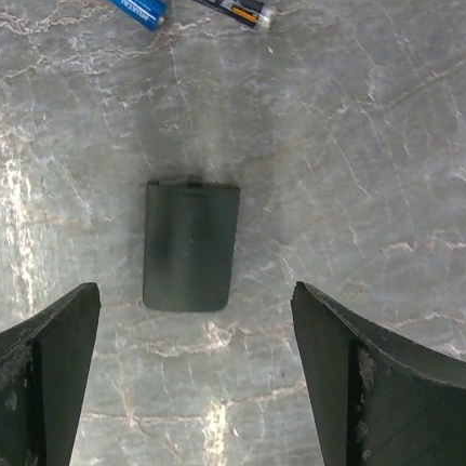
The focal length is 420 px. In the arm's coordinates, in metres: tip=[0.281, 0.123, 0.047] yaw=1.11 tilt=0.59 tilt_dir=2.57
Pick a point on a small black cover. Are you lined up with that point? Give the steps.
Small black cover: pixel (191, 244)
Going straight down, the gripper lands at: (188, 263)
Gap right in the image ≈ 0.001 m
Gap up in the image ≈ 0.008 m
Image right, in the arm's axes = (cos(yaw), sin(yaw)) = (cos(1.11), sin(1.11)) = (0.445, 0.896)
Image up, in the arm's axes = (-sin(yaw), cos(yaw)) = (-0.896, 0.445)
Move = gap right × image right + gap up × image up = 0.001 × (0.445, 0.896) + 0.008 × (-0.896, 0.445) = (-0.007, 0.004) m
Target = tip + move = (0.281, 0.123) + (-0.007, 0.004) = (0.274, 0.127) m
Length of the move = √((-0.007)² + 0.004²) = 0.008 m
Lined up (within 0.02 m)? 0.008 < 0.02, so yes
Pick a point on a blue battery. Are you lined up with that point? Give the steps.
Blue battery: pixel (127, 0)
Going straight down, the gripper lands at: (188, 263)
Gap right in the image ≈ -0.020 m
Gap up in the image ≈ 0.099 m
Image right, in the arm's axes = (cos(yaw), sin(yaw)) = (cos(1.11), sin(1.11)) = (0.445, 0.896)
Image up, in the arm's axes = (-sin(yaw), cos(yaw)) = (-0.896, 0.445)
Move = gap right × image right + gap up × image up = -0.020 × (0.445, 0.896) + 0.099 × (-0.896, 0.445) = (-0.098, 0.026) m
Target = tip + move = (0.281, 0.123) + (-0.098, 0.026) = (0.183, 0.149) m
Length of the move = √((-0.098)² + 0.026²) = 0.101 m
Lined up (within 0.02 m)? 0.101 ≥ 0.02, so no
